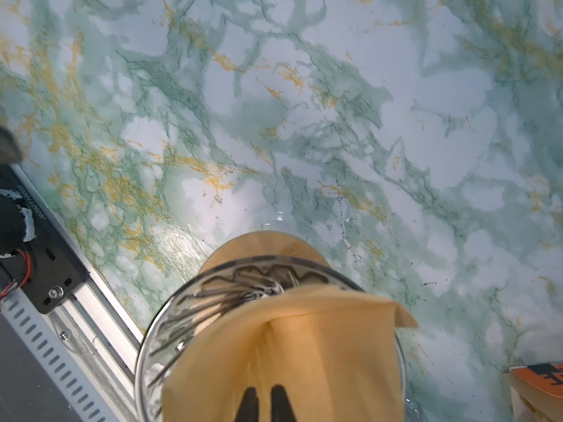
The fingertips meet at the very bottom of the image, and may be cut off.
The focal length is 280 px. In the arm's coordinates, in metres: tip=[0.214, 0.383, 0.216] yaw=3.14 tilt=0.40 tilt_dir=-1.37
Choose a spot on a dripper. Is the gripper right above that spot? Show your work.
Dripper: pixel (187, 311)
Where the gripper would land: (277, 278)
Offset right in the image ≈ -0.033 m
Offset up in the image ≈ 0.021 m (measured in the arm's xy plane; from this camera angle, the point appears below the landing spot)
Image right, in the arm's axes = (cos(yaw), sin(yaw)) = (cos(3.14), sin(3.14)) = (-1.000, 0.002)
Image up, in the arm's axes = (-sin(yaw), cos(yaw)) = (-0.002, -1.000)
Move = offset right × image right + offset up × image up = -0.033 × (-1.000, 0.002) + 0.021 × (-0.002, -1.000) = (0.033, -0.021) m
New position = tip + move = (0.214, 0.383) + (0.033, -0.021) = (0.247, 0.362) m
Length of the move = √(0.033² + (-0.021)²) = 0.039 m
Lined up (within 0.02 m)? 0.039 ≥ 0.02, so no
